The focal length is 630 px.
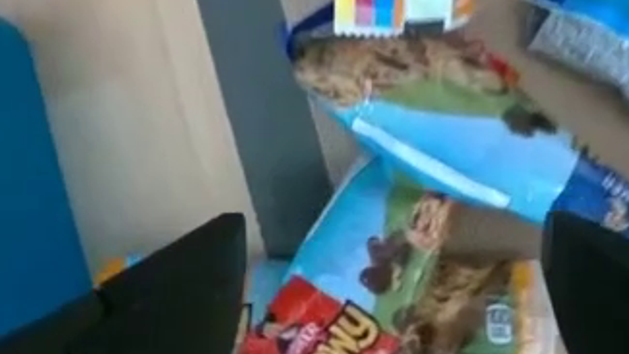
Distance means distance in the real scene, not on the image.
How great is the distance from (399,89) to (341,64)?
0.055 ft

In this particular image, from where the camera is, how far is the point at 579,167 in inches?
6.05

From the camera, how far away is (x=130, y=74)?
8.40 inches

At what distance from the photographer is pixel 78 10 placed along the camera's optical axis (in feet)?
0.71

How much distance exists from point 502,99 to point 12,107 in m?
0.14

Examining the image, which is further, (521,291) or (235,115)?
(235,115)

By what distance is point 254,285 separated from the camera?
0.08 meters

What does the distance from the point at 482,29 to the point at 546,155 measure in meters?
0.05

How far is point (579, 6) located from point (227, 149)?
11.6 centimetres

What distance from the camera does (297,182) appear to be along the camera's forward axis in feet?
0.67

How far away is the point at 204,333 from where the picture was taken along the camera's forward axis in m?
0.07

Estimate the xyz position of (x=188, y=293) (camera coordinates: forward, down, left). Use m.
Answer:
(0.078, 0.014, 0.015)

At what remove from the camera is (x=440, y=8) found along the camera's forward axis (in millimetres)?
160

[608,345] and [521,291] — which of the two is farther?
[521,291]

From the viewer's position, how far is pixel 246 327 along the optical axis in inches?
3.21

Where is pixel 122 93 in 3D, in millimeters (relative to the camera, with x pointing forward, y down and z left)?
(214, -28, 65)

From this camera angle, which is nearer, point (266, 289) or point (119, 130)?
point (266, 289)
